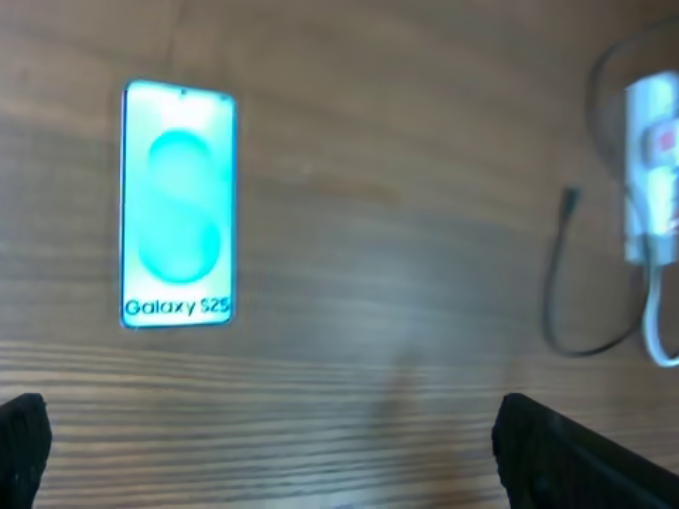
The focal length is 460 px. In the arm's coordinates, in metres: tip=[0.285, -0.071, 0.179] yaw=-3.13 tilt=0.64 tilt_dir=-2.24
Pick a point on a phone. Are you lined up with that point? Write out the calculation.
Phone: at (178, 125)
Going straight down, the gripper lands at: (134, 319)
Error right in the picture ≈ 0.024 m
Error up in the picture ≈ 0.118 m
Picture right, in the arm's axes = (cos(yaw), sin(yaw)) = (cos(-3.13), sin(-3.13)) = (-1.000, -0.012)
Picture up, in the arm's axes = (-sin(yaw), cos(yaw)) = (0.012, -1.000)
Move = error right · picture right + error up · picture up = 0.024 · (-1.000, -0.012) + 0.118 · (0.012, -1.000) = (-0.023, -0.118) m
New position = tip + move = (0.285, -0.071) + (-0.023, -0.118) = (0.262, -0.189) m
Length of the move = √((-0.023)² + (-0.118)²) = 0.120 m
Lined up (within 0.02 m)? 0.120 ≥ 0.02, so no
